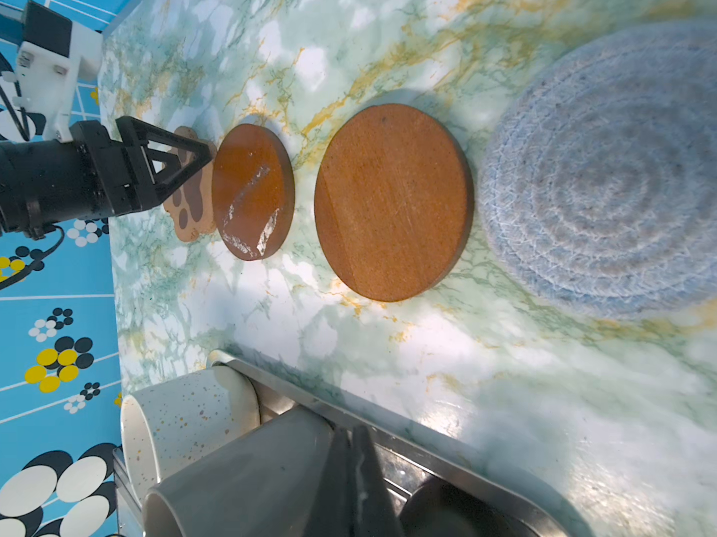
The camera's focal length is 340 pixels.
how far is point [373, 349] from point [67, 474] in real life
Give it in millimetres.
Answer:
761
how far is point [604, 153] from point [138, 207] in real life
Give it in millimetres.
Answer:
301
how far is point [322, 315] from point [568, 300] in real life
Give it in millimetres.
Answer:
161
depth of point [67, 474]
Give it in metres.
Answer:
0.632
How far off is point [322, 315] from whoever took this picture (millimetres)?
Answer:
257
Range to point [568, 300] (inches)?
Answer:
5.9
